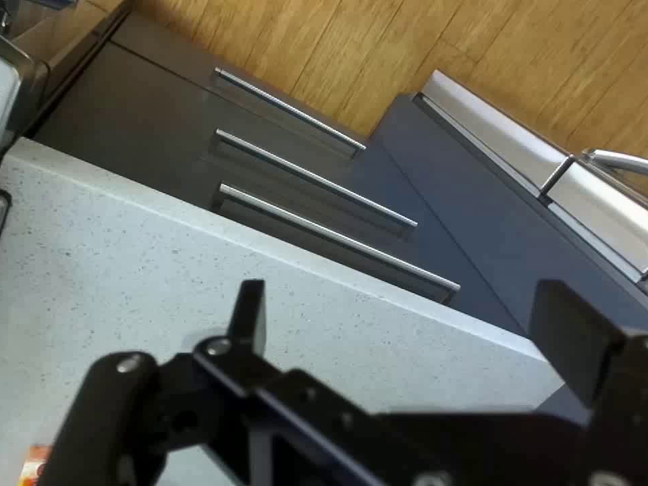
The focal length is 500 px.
far object the surface at [503, 256] vs the surface at [36, 158]:
The surface at [503, 256]
the surface at [516, 48] distance from viewpoint:
121.2cm
the surface at [94, 419] depth estimate:
9.1cm
less depth (the surface at [341, 38] vs the surface at [364, 210]):
The surface at [364, 210]
spatial distance the surface at [613, 252] to the surface at [341, 38]:
74.8cm
measured depth of the surface at [613, 252]:
68.3cm
range the surface at [94, 419] to the surface at [36, 158]:
35.7cm
